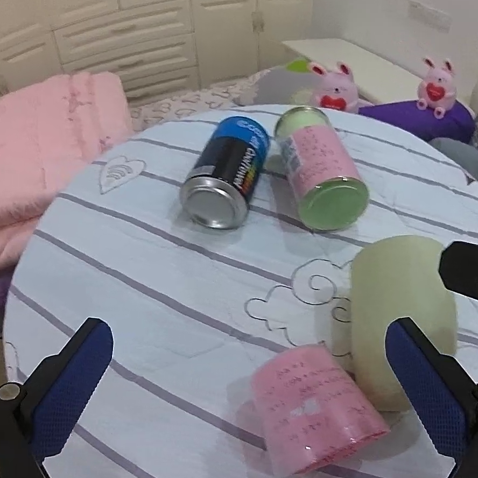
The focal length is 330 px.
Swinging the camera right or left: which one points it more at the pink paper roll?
right
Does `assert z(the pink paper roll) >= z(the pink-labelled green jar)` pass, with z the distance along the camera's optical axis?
no
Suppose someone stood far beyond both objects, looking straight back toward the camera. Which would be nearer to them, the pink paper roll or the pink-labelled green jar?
the pink-labelled green jar
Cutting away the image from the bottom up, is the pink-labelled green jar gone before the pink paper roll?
no
